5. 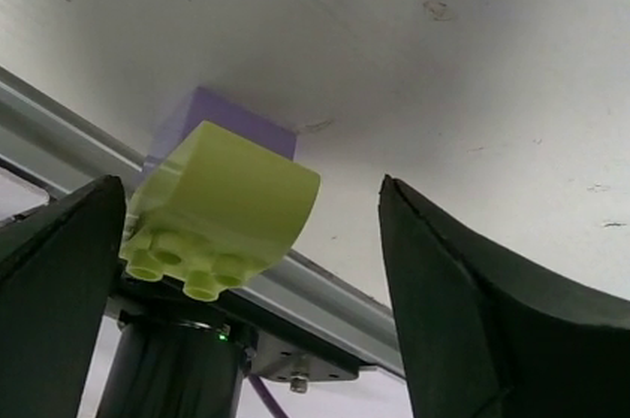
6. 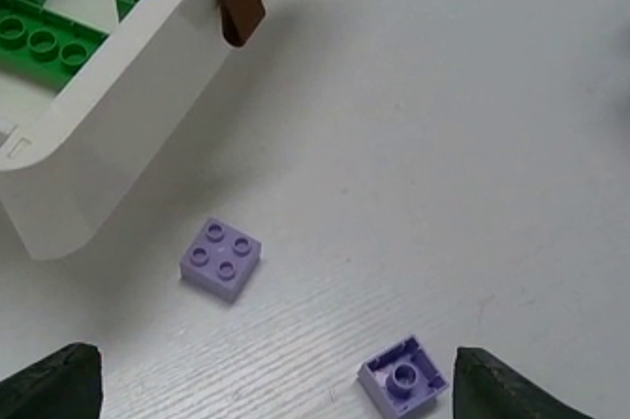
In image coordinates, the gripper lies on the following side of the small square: right.
